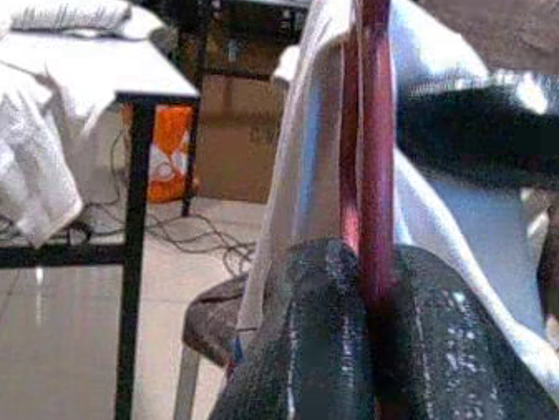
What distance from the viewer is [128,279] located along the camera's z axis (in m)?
0.876

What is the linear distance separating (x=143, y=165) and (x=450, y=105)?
690 mm

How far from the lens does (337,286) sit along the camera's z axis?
8.0 centimetres

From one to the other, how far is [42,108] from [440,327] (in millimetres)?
698

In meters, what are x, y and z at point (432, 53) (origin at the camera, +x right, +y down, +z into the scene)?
(0.041, -0.042, 0.180)

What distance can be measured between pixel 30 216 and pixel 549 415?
2.332ft

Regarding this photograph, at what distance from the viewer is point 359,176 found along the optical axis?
90 millimetres

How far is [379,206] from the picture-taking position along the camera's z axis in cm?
8.1

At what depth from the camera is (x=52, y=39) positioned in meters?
0.909

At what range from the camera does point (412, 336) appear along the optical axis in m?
0.070

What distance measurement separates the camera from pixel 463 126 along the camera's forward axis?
17.3 cm

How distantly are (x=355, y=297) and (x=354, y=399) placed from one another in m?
0.016

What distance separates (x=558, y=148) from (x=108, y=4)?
89.0 centimetres

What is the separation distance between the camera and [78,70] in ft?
2.413

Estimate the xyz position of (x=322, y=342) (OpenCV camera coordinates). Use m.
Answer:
(0.005, 0.014, 0.071)

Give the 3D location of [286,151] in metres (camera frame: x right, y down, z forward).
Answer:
(0.002, -0.014, 0.167)

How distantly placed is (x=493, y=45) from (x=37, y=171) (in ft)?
2.246

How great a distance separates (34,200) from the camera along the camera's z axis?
2.337 feet
